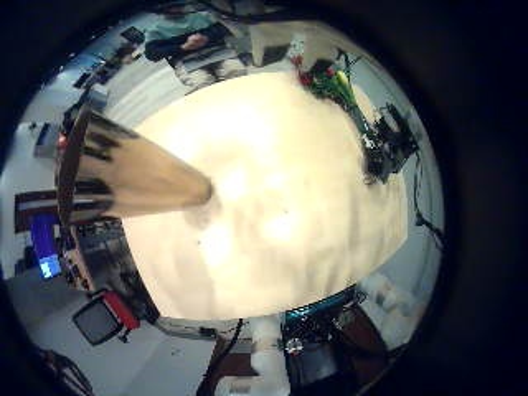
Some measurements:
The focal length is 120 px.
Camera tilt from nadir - 10°
